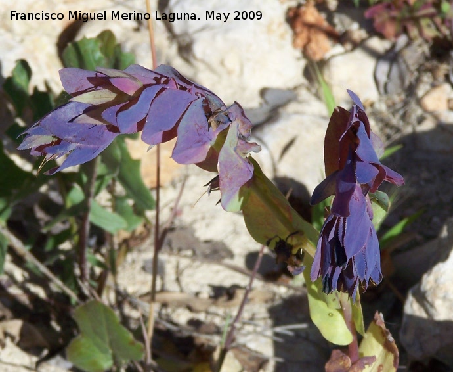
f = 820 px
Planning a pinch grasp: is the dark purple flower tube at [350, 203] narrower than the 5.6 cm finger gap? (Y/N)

Y

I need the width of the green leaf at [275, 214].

Roughly 1.6 cm

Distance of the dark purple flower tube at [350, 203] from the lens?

Roughly 23.6 cm

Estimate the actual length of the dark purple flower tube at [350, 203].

Roughly 5.8 cm

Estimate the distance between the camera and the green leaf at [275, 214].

Roughly 27.1 cm

